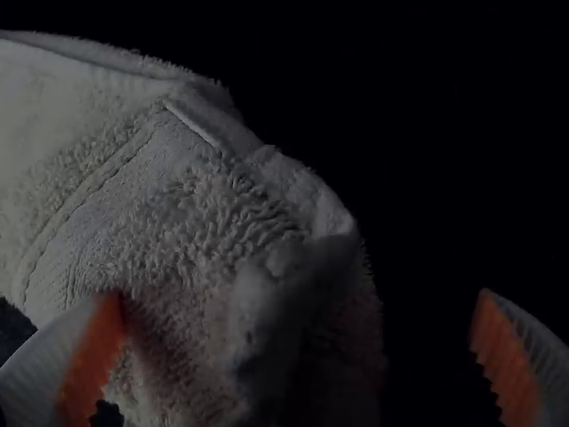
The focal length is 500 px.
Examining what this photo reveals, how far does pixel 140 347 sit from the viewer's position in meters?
0.118

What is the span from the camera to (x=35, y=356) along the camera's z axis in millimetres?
89

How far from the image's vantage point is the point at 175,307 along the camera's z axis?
11.7cm

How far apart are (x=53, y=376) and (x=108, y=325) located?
2.7cm

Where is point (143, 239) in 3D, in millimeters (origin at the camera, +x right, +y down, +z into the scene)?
(-38, 4, 123)

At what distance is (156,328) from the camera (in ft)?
0.384

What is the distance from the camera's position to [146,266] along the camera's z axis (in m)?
0.120

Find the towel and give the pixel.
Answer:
[196,213]

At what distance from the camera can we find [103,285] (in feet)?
0.399

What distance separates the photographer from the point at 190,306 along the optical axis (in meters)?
0.116

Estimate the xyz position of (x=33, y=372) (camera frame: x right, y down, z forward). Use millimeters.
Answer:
(-54, 31, 85)

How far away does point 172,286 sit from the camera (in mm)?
118

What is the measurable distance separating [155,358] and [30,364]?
37mm

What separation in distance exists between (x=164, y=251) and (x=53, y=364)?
0.043 metres

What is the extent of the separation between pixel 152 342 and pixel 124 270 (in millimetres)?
20
